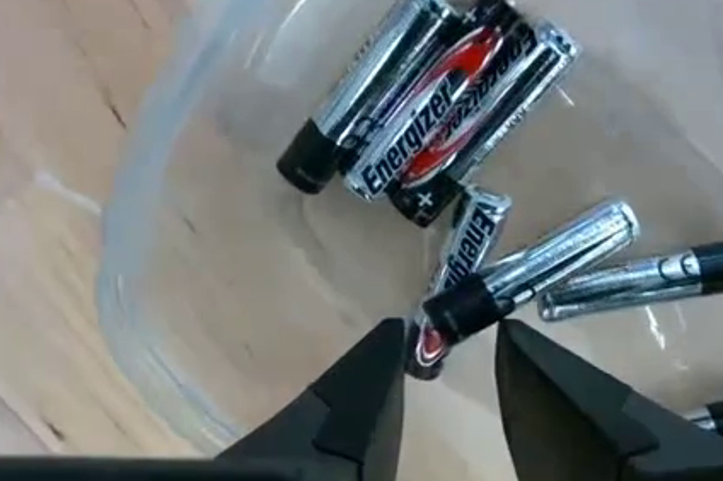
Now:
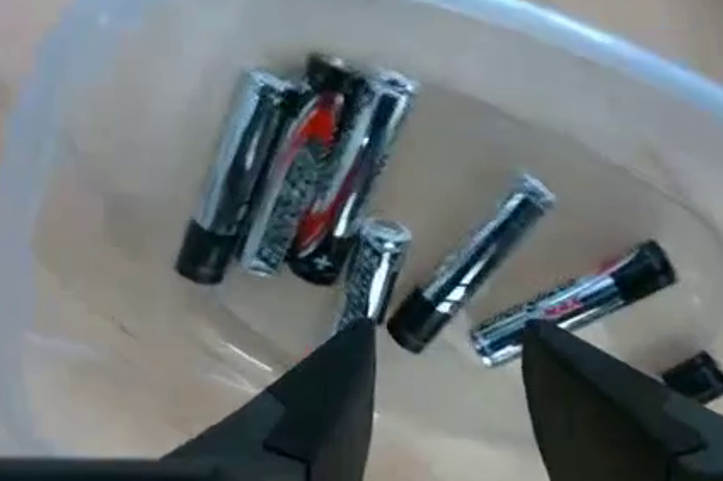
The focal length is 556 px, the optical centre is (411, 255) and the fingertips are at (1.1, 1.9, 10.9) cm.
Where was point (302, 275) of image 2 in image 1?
[400, 208]
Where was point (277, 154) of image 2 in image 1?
[418, 77]
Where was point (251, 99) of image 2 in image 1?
[412, 11]
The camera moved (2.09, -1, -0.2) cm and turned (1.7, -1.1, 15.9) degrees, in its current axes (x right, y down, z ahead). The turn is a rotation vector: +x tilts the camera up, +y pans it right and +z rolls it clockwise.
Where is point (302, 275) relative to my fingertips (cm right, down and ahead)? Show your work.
Match in image 1: (400, 208)
Lens distortion: small
Corrected for the turn = (400, 208) rotated by (-1.7, 1.1, -15.9) degrees = (400, 228)
Shift in x = 400 - 302 = 98 px
Pixels from centre = 400 - 411 = -11 px
Depth = (focal length * move right - pixels from centre * move ahead) / shift = (556 * 2.09 - (-11) * (-0.2)) / 98 = (1162.04 - 2.2) / 98 = 1159.84 / 98 = 11.8 cm
Right of the camera = (x - centre x) * depth / focal length = (302 - 411) * 11.8 / 556 = -2.3 cm
Down from the camera = (y - centre y) * depth / focal length = (275 - 255) * 11.8 / 556 = 0.4 cm
From the fingertips = (right, down, depth) - fingertips = (-2.3, 0.4, 11.8) - (1.1, 1.9, 10.9) = (-3.4, -1.5, 0.9) cm
Between the fingers? maybe
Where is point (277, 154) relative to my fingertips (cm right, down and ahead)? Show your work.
Match in image 1: (418, 77)
Lens distortion: small
Corrected for the turn = (418, 77) rotated by (-1.7, 1.1, -15.9) degrees = (382, 98)
Shift in x = 382 - 277 = 105 px
Pixels from centre = 382 - 411 = -29 px
Depth = (focal length * move right - pixels from centre * move ahead) / shift = (556 * 2.09 - (-29) * (-0.2)) / 105 = (1162.04 - 5.8) / 105 = 1156.24 / 105 = 11.0 cm
Right of the camera = (x - centre x) * depth / focal length = (277 - 411) * 11.0 / 556 = -2.7 cm
Down from the camera = (y - centre y) * depth / focal length = (154 - 255) * 11.0 / 556 = -2.0 cm
From the fingertips = (right, down, depth) - fingertips = (-2.7, -2.0, 11.0) - (1.1, 1.9, 10.9) = (-3.8, -3.9, 0.1) cm
Between the fingers? no
